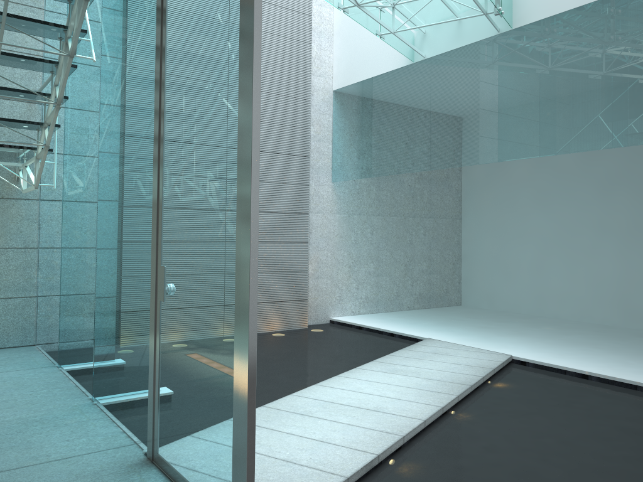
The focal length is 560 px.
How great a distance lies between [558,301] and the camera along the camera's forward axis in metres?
6.61

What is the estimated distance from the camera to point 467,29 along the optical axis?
4919 mm

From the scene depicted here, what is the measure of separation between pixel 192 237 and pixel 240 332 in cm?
49

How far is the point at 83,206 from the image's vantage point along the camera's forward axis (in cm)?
338

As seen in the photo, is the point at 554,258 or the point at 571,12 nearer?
the point at 571,12

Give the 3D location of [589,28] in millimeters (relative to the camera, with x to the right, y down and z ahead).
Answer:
(1937, -1395, 4016)

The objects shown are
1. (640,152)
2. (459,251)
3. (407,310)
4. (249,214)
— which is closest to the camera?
(249,214)

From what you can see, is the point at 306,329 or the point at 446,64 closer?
the point at 446,64

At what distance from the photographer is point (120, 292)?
108 inches

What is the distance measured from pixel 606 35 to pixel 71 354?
422 cm

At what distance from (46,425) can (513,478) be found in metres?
2.17

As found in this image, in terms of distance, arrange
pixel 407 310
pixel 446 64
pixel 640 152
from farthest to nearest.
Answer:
pixel 407 310
pixel 640 152
pixel 446 64

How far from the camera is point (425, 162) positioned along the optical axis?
529 centimetres

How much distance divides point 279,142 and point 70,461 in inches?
159

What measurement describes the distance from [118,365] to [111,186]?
0.91m

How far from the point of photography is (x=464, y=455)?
2544 millimetres

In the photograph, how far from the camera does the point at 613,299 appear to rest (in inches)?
240

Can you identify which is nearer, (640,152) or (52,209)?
(52,209)

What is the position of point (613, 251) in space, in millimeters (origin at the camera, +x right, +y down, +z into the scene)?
(3200, 325, 6106)

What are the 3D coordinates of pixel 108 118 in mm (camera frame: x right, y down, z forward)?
(-1138, -551, 2981)

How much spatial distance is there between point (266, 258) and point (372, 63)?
93.0 inches

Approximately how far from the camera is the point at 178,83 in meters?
2.18

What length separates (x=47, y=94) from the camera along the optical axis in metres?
3.48
